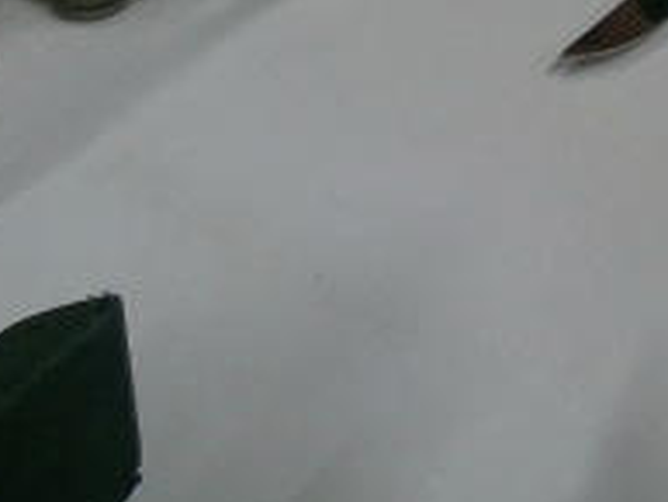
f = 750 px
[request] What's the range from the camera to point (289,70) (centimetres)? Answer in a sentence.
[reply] Point (289,70) is at a depth of 20.5 centimetres.
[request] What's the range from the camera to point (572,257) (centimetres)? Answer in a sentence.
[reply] Point (572,257) is at a depth of 16.5 centimetres.
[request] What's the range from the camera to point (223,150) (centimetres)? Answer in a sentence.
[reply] Point (223,150) is at a depth of 18.4 centimetres.
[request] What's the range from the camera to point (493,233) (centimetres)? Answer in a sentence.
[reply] Point (493,233) is at a depth of 16.9 centimetres.
